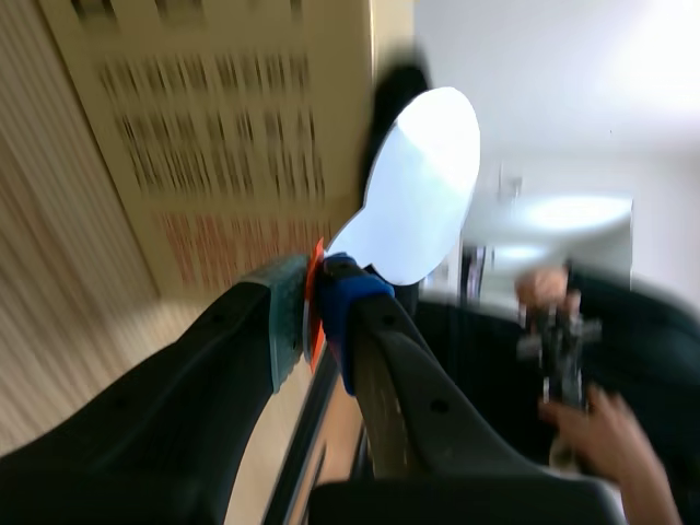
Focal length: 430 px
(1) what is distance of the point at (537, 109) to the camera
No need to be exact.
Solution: 1.8 m
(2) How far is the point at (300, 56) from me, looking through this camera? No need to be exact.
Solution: 0.1 m
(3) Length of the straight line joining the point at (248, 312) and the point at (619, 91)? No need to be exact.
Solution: 1.9 m
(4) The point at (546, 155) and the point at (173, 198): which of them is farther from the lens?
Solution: The point at (546, 155)
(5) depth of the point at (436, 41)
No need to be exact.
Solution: 1.4 m
